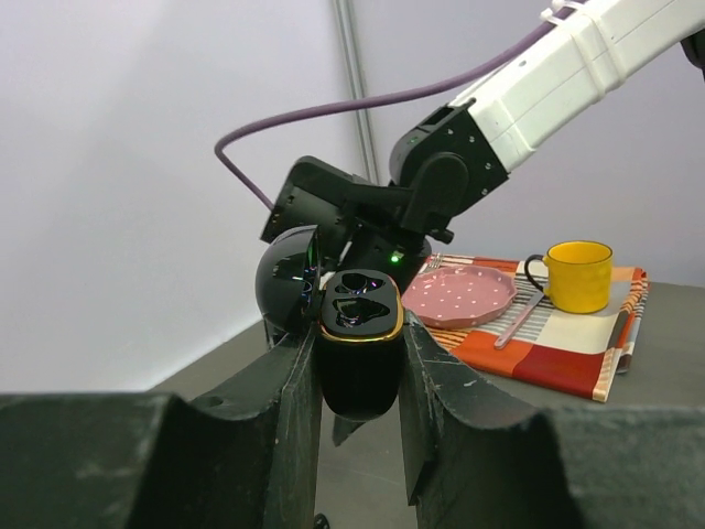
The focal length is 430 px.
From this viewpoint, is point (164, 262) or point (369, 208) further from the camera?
point (164, 262)

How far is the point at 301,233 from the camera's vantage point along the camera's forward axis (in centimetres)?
12.5

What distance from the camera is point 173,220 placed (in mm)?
715

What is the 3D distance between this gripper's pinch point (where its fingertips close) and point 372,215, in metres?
0.165

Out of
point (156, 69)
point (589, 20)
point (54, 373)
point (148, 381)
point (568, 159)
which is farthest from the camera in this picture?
point (568, 159)

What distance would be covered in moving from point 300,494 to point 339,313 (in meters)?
0.053

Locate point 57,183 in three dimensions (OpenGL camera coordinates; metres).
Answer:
(-0.414, 0.112, -0.586)

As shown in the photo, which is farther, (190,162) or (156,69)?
(190,162)

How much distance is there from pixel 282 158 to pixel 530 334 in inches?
22.42

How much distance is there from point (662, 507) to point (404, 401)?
80 millimetres

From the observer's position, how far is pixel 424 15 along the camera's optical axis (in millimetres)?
829

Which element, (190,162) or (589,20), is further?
(190,162)

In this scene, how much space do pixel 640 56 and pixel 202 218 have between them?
66.4 centimetres

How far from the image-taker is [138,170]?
664mm

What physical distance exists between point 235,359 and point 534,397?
46.2 cm

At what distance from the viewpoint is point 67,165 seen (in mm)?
592

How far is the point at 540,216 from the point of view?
83.4 centimetres

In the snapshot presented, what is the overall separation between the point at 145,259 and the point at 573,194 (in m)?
0.748

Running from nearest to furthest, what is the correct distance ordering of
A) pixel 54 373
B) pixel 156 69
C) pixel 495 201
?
1. pixel 54 373
2. pixel 156 69
3. pixel 495 201

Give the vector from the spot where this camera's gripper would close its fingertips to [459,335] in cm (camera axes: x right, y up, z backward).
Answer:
(15.2, -8.6, -49.7)

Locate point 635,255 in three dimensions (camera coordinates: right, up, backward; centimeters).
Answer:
(48.8, 1.8, -75.1)

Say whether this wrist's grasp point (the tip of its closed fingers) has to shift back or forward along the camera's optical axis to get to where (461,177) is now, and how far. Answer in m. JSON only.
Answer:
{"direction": "forward", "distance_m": 0.123}

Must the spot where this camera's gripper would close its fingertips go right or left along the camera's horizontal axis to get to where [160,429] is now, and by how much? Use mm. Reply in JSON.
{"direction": "left", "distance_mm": 16}

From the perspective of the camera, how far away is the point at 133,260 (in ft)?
2.214

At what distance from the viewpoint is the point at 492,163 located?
28.1 cm

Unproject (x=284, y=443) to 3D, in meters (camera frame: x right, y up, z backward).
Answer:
(-0.011, -0.027, -0.065)

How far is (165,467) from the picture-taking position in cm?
3.4
